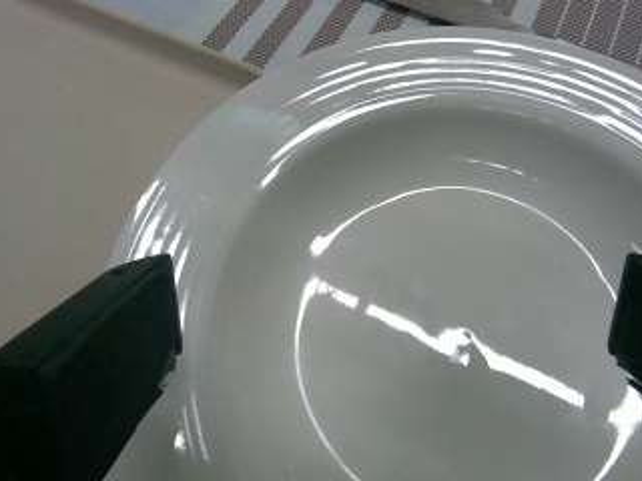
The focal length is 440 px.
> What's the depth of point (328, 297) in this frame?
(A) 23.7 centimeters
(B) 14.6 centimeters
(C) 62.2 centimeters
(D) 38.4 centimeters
B
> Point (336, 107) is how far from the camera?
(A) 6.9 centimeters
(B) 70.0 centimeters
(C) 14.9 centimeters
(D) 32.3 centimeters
C
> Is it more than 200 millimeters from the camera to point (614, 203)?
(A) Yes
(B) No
B
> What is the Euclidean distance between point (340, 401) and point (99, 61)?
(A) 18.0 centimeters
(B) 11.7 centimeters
A
